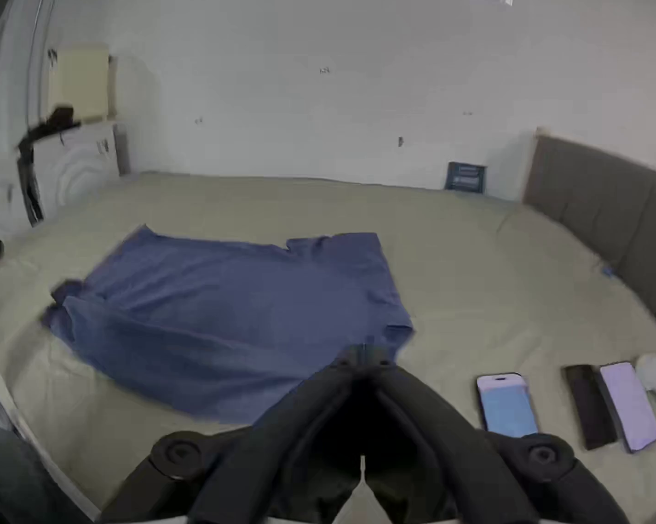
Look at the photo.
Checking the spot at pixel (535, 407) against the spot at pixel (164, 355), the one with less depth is the spot at pixel (535, 407).
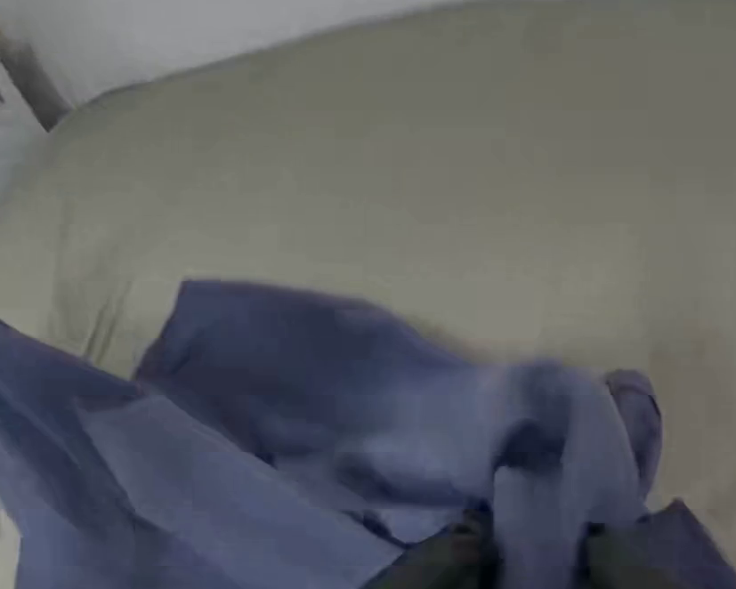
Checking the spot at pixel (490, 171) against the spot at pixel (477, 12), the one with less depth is the spot at pixel (490, 171).
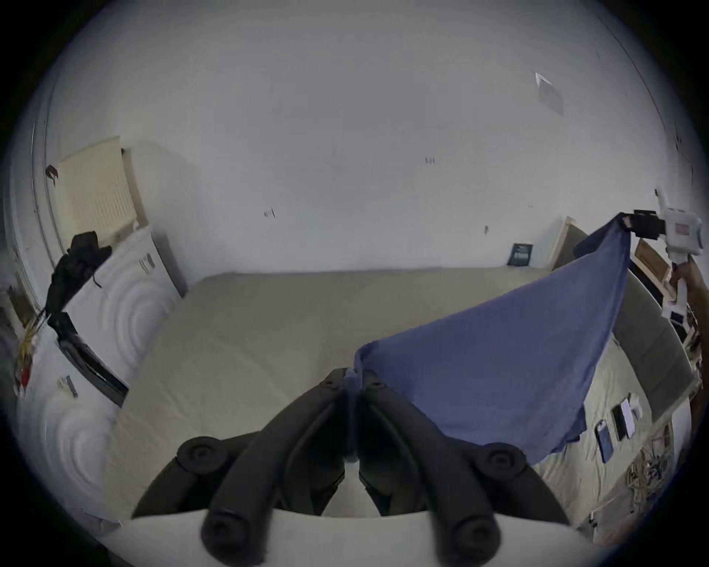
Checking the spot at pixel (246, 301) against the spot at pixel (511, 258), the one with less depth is the spot at pixel (246, 301).
